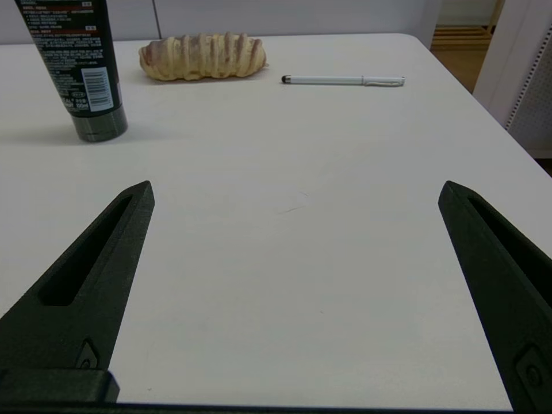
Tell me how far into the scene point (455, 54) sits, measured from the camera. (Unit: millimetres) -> 2242 millimetres
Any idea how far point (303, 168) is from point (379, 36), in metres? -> 0.40 metres
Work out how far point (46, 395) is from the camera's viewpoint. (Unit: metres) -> 0.06 metres
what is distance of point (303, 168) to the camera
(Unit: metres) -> 0.37 metres
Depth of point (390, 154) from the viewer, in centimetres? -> 39 centimetres
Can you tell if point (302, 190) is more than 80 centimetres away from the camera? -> Nope
